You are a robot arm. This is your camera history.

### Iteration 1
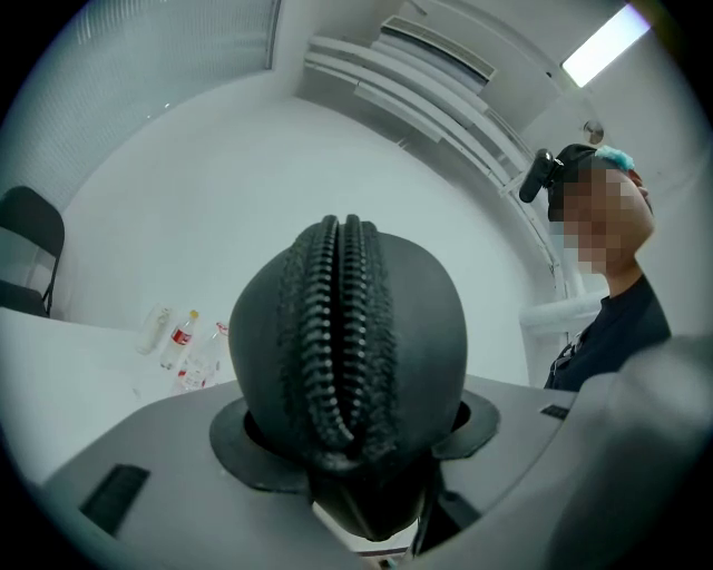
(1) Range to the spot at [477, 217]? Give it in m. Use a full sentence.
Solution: The camera is separated from the spot at [477, 217] by 1.219 meters.

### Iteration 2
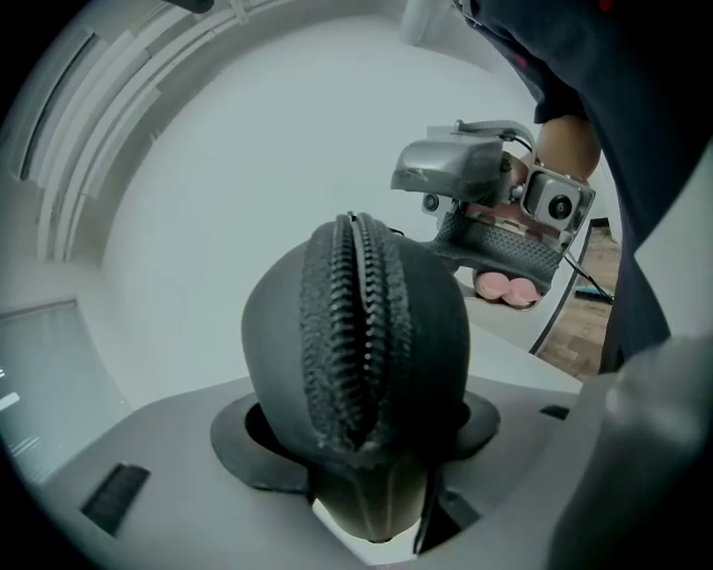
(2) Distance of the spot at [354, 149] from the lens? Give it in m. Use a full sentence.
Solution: The distance between the lens and the spot at [354, 149] is 0.558 meters.
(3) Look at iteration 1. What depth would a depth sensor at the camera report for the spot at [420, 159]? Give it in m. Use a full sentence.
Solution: The estimated depth of the spot at [420, 159] from the camera is 1.198 meters.
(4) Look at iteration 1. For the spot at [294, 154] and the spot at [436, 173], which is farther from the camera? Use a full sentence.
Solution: Comparing the spot at [436, 173] and the spot at [294, 154], the more distant object is the spot at [436, 173].
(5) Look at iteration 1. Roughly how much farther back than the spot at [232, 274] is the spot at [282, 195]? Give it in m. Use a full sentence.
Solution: The camera's distance to the spot at [282, 195] is greater than its distance to the spot at [232, 274] by 0.153 meters.
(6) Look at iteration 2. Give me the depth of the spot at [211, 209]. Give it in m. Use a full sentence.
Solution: Looking through the camera, the spot at [211, 209] is about 0.547 meters away.
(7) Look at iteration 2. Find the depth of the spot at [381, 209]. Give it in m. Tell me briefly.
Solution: The depth of the spot at [381, 209] is 0.592 meters.
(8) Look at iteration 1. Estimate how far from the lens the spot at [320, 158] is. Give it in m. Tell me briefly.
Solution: The spot at [320, 158] sits 0.852 meters from the camera.
